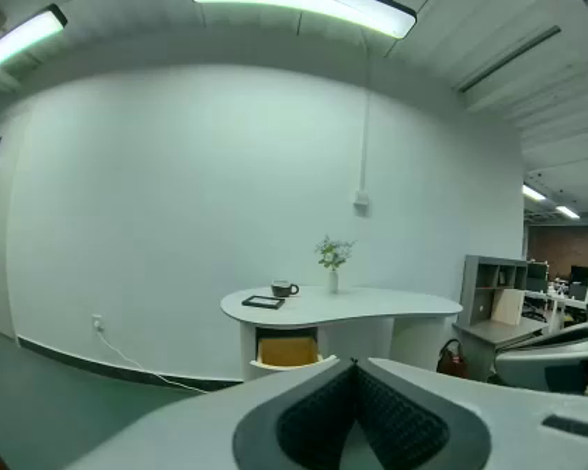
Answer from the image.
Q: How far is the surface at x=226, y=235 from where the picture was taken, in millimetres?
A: 1282 mm.
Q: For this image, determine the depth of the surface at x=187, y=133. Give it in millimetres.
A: 1286 mm.
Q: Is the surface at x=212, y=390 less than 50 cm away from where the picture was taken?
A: No.
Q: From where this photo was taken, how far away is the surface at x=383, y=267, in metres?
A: 1.344 m.
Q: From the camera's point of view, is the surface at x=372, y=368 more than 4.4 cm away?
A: Yes.
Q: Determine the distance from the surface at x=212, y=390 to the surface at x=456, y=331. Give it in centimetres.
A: 193.1 cm.
